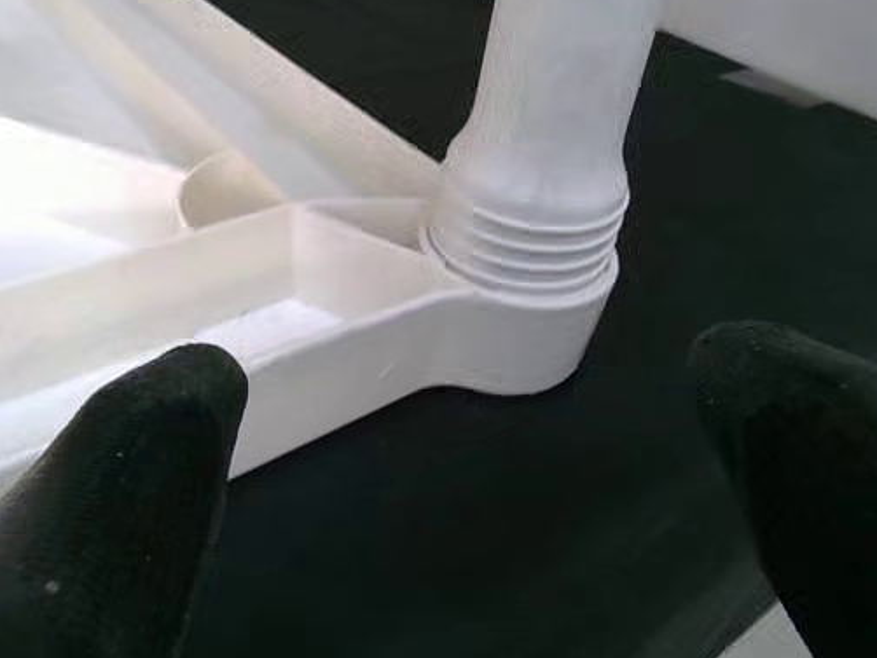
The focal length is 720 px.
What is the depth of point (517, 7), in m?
0.162
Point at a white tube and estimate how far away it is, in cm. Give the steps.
Position in the image: (528, 212)
Endpoints: (486, 58), (637, 88)
Span in the image = sqrt((637 - 486)**2 + (88 - 58)**2) = 154 px
Physical span ~ 3.7 cm
Depth = focal length * physical span / span in the image = 720 * 3.7 / 154 = 17.3 cm
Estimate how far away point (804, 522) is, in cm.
7.7
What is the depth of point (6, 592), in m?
0.056
